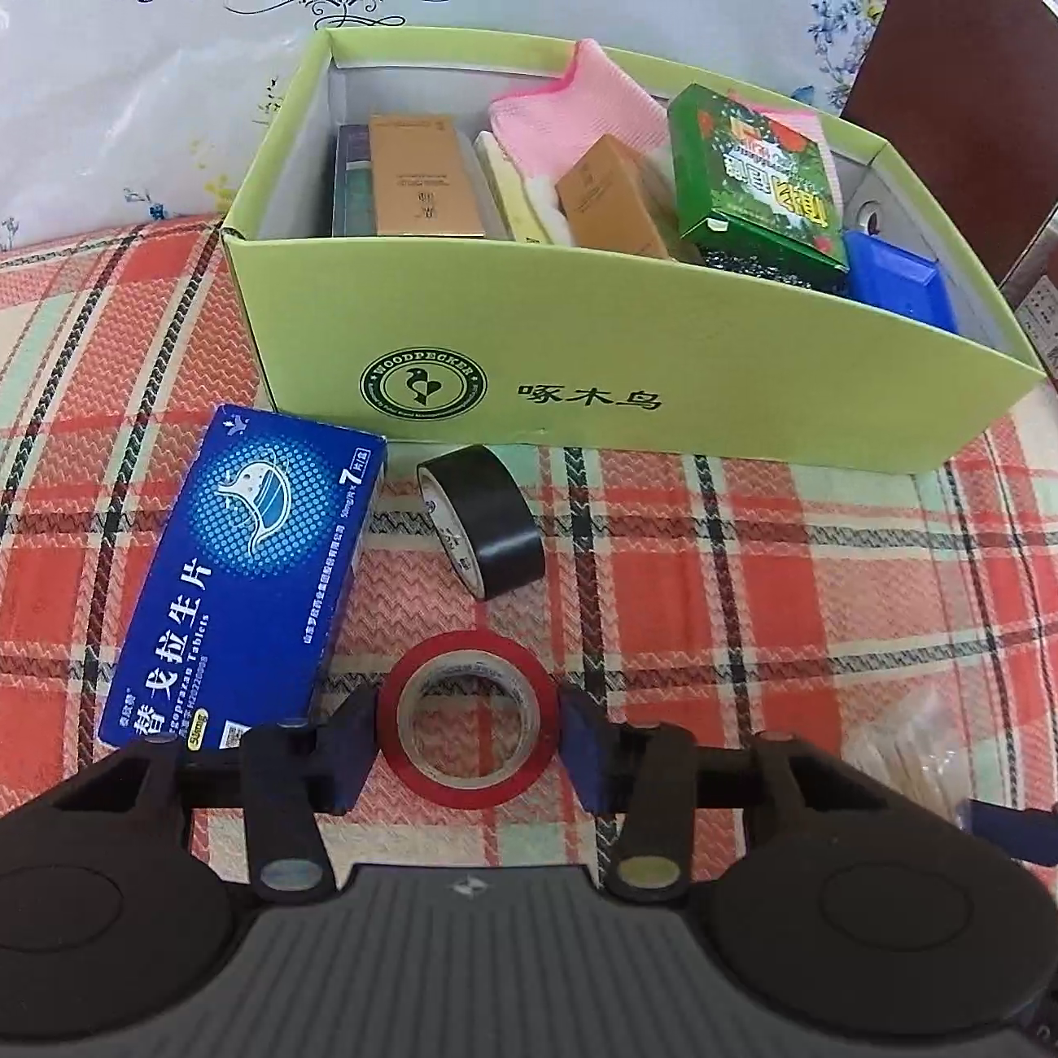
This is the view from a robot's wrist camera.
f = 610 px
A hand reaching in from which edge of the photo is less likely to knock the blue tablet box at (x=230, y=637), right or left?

Right.

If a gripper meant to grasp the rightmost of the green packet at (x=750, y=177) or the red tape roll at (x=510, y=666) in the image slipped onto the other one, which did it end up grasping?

The red tape roll.

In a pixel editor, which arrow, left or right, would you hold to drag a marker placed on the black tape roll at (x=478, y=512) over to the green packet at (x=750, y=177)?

Right.

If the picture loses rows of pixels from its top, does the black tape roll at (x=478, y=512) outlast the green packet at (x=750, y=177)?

Yes.

